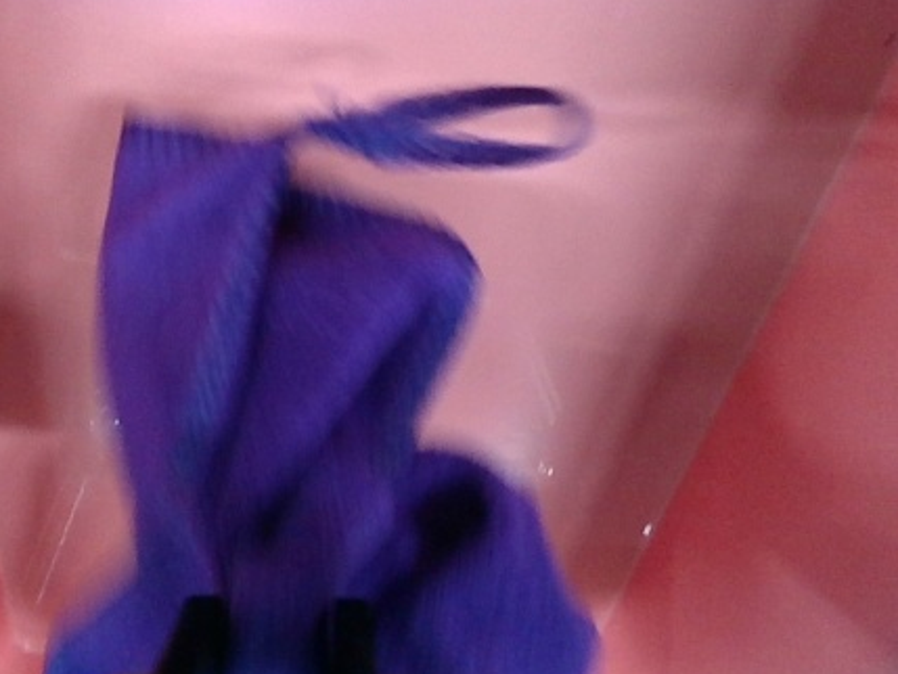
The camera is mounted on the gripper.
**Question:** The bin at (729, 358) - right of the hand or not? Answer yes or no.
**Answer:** Yes

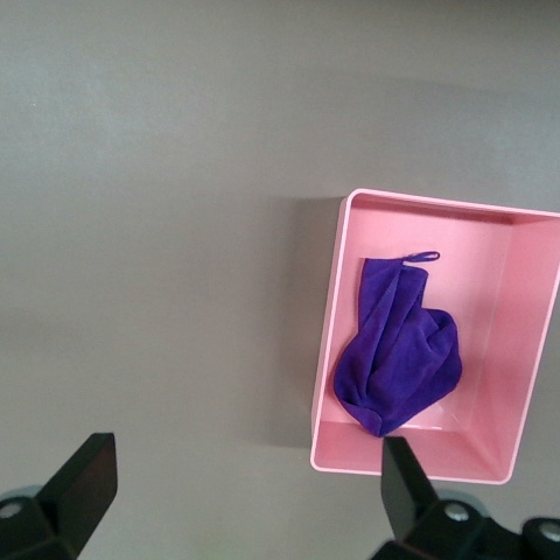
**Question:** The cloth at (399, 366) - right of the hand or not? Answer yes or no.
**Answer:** Yes

